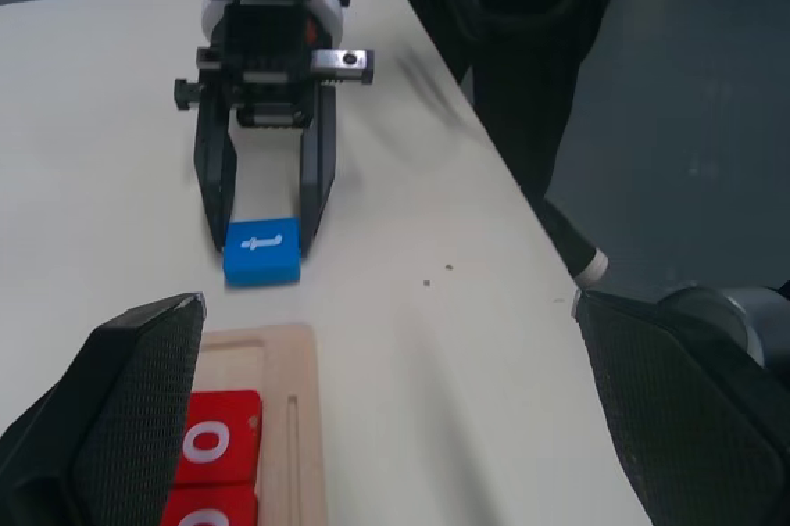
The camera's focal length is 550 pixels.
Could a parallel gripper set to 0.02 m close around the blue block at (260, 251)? Nope.
